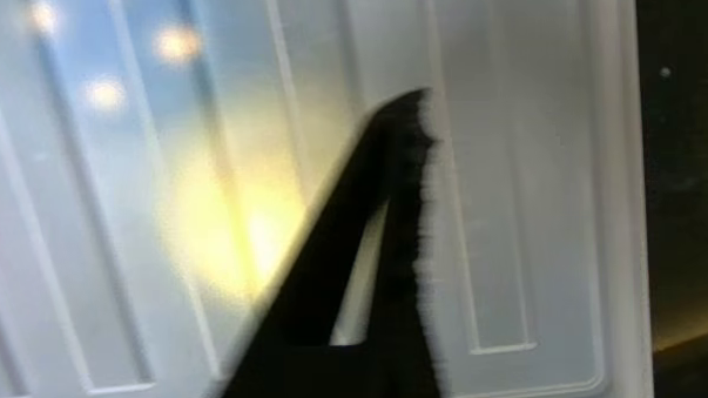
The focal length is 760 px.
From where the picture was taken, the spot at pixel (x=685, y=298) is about 246 millimeters away.
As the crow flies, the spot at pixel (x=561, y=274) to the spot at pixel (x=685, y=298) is 99 millimeters.
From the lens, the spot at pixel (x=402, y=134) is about 130 millimeters away.
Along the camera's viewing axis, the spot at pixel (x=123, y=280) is 187 millimeters out.
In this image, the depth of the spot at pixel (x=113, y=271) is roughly 187 millimeters.
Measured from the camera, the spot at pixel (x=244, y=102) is 166 millimeters away.
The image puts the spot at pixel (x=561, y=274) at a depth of 172 millimeters.
